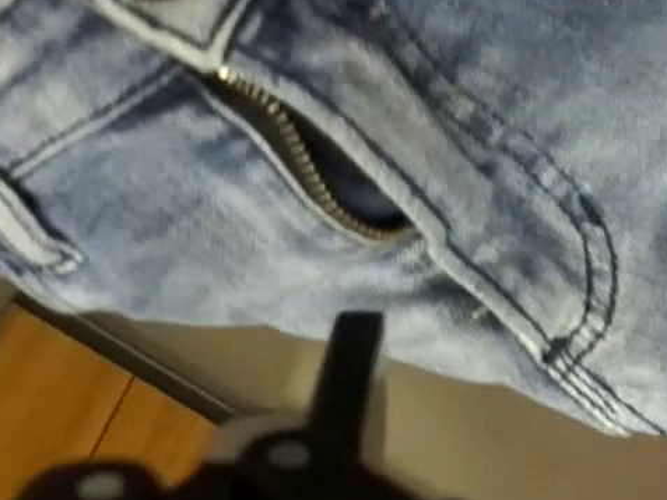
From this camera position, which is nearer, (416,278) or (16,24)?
(16,24)

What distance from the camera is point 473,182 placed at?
0.221m

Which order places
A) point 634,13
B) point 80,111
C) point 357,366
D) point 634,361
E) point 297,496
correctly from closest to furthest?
point 297,496 → point 357,366 → point 634,13 → point 80,111 → point 634,361

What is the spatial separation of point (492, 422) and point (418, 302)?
235.2cm

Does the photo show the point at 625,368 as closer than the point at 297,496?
No

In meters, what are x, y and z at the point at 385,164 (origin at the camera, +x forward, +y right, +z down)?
(0.211, 0.011, -0.018)

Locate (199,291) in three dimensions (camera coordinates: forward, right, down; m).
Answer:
(0.265, -0.033, 0.010)

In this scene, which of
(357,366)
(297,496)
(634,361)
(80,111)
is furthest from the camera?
(634,361)

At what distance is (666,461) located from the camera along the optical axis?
244.3 centimetres

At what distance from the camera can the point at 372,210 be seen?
0.233 metres

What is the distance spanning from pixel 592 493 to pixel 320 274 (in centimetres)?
258.3

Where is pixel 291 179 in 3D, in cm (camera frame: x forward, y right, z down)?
(22.7, -0.9, -1.5)

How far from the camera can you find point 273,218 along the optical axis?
9.40 inches

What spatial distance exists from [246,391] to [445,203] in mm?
2568

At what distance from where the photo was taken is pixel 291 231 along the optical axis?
0.240 metres

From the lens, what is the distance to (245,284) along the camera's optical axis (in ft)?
0.852

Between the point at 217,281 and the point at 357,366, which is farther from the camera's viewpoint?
the point at 217,281

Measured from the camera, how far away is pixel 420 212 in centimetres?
21.7

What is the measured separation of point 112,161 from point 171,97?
0.97 inches

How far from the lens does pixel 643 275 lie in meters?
0.251

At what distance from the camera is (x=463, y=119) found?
0.217 m

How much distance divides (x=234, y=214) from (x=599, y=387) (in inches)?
4.03

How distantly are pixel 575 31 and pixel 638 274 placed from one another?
0.073m
